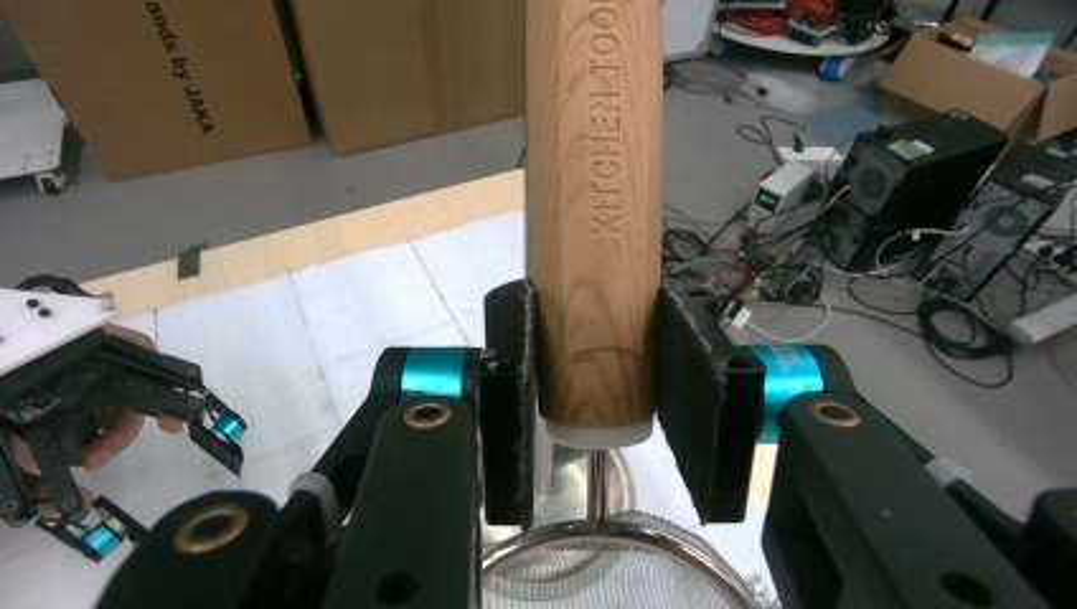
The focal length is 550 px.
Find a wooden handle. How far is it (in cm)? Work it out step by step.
Pixel: (593, 36)
Opposite edges: (529, 224), (659, 224)
Size in the image = 659 - 529 = 130 px
Real size: about 2.4 cm
Depth = focal length * real size / size in the image = 550 * 2.4 / 130 = 10.2 cm
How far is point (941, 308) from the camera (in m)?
1.420
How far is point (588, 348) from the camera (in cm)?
9.8
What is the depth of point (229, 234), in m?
1.606
